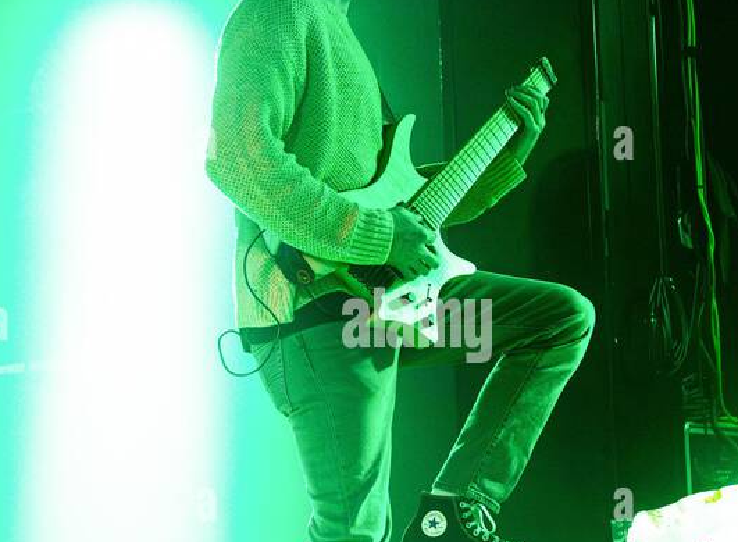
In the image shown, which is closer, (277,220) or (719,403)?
(277,220)

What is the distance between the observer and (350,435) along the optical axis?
3288mm

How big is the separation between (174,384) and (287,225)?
4.15 meters

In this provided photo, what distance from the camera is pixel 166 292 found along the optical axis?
762cm

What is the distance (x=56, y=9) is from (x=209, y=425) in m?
2.64

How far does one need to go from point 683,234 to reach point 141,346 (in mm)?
3328

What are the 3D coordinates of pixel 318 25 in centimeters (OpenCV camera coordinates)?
(-11, -53, 345)

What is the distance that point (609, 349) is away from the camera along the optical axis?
4.49 metres

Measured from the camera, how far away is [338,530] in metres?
3.28

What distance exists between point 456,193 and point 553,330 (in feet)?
1.28

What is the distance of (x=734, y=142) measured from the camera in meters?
6.28

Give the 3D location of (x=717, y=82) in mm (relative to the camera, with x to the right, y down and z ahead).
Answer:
(1392, -748, 6266)

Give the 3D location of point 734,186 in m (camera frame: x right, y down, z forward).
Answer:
(1.41, -0.32, 6.03)

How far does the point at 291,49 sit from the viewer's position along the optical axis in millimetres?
3377

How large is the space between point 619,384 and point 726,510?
2.92 feet

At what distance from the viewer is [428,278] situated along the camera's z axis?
3.41 metres

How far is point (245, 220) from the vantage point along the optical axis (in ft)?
11.6

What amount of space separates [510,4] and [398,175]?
4.59 ft

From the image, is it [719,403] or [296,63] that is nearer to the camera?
[296,63]

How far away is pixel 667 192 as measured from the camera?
5046 millimetres
